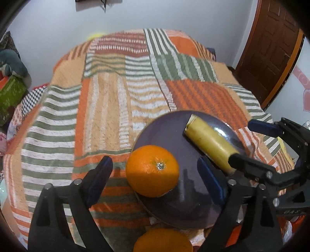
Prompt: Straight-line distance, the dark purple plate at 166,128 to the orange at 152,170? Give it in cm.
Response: 9.0 centimeters

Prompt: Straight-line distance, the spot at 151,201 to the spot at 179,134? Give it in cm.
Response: 11.1 centimeters

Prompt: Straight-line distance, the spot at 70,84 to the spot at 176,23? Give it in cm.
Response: 123.2 centimeters

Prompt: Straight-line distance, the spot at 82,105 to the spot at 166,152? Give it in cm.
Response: 19.5 centimeters

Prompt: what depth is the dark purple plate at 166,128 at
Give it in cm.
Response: 19.1 centimeters

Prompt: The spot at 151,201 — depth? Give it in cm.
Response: 12.7 centimeters

